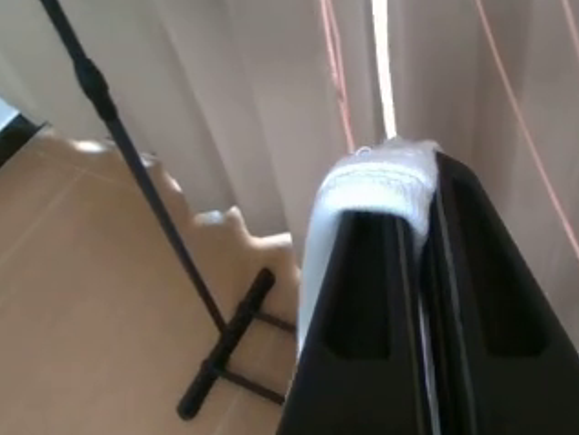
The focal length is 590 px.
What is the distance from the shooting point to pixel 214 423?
1.388 meters

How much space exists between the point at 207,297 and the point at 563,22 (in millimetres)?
898

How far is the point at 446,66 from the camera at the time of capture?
2.667 feet

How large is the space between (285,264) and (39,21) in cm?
80.9

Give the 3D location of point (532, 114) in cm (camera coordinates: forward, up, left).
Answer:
(78.7, 14.4, -33.7)

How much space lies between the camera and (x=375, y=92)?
899 mm

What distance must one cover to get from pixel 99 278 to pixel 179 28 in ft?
2.846

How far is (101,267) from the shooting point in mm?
1702

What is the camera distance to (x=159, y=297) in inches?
63.52

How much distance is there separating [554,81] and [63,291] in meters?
1.380

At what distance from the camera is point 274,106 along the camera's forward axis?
1.052 m

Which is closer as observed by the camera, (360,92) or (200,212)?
(360,92)

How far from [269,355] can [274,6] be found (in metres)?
0.859

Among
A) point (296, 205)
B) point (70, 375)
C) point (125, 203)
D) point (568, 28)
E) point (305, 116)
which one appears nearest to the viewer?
point (568, 28)

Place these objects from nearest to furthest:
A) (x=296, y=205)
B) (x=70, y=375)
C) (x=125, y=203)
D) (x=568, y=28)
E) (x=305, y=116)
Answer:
1. (x=568, y=28)
2. (x=305, y=116)
3. (x=296, y=205)
4. (x=70, y=375)
5. (x=125, y=203)

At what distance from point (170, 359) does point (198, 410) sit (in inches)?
6.30

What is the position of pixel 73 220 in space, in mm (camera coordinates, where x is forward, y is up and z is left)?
(1820, -5, 613)

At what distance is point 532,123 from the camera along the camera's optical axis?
80.3cm

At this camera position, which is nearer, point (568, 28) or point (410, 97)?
point (568, 28)

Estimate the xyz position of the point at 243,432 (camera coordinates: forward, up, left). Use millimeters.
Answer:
(1359, -474, 96)

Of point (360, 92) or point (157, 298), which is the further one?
point (157, 298)

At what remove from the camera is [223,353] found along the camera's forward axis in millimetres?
1448

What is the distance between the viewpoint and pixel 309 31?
887 millimetres
